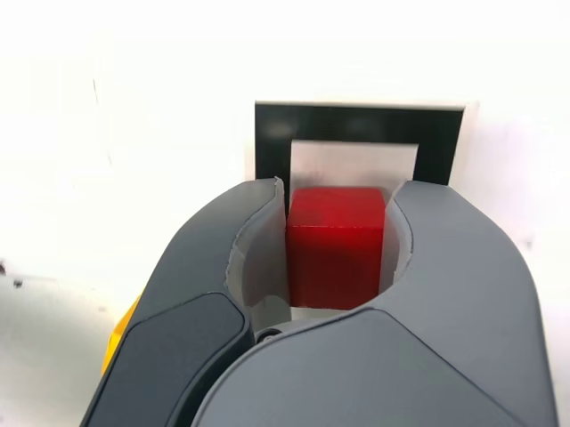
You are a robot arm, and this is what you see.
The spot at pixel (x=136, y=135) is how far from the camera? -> I'd say 0.175m.
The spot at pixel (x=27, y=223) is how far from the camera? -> I'd say 0.201m.
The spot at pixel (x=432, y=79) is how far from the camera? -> I'd say 0.153m.
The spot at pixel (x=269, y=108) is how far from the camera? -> I'd say 0.164m.
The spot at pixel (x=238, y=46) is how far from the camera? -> I'd say 0.155m.
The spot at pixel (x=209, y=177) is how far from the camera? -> I'd say 0.180m.
